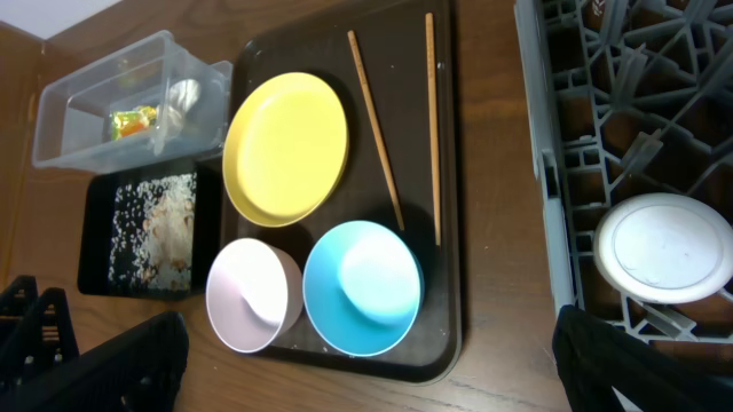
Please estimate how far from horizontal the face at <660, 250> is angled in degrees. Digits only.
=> 6
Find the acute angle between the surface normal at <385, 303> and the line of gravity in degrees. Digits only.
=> 5
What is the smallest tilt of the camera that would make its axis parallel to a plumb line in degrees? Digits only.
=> 28
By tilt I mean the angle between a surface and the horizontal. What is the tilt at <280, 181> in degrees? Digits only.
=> 0
